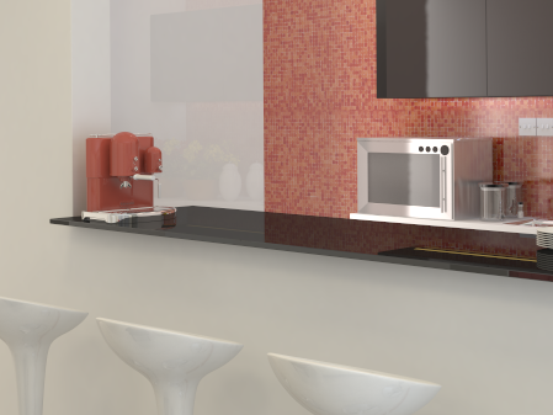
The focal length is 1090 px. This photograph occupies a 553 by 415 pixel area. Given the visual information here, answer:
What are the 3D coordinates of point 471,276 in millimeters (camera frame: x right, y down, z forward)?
(538, 189, 3031)

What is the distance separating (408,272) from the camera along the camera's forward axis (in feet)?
10.4

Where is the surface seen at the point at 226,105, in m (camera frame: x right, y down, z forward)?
(-0.24, -0.48, 5.11)

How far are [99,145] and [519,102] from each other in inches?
124

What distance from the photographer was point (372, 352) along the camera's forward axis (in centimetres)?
330

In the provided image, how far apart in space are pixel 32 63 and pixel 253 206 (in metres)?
1.35

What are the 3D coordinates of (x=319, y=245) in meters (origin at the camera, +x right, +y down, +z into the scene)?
(0.13, 0.11, 3.35)

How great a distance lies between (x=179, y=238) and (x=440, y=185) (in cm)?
289

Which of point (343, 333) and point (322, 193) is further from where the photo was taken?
point (322, 193)

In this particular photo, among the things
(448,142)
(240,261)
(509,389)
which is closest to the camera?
(509,389)

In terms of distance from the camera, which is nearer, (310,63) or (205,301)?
(205,301)

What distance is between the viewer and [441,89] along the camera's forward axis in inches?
251

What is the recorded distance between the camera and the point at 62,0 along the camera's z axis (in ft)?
14.1

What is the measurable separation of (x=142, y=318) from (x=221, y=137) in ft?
4.25

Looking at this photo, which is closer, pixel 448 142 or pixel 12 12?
pixel 12 12

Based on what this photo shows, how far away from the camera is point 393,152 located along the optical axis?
257 inches

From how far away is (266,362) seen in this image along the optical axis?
3.62 meters

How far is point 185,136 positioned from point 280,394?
5.57ft

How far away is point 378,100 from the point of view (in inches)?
282

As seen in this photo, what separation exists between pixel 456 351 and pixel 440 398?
0.50 feet

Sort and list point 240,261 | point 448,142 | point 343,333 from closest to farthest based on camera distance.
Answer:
point 343,333 → point 240,261 → point 448,142

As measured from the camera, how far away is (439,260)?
3.00 meters

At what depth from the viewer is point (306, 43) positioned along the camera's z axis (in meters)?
7.58
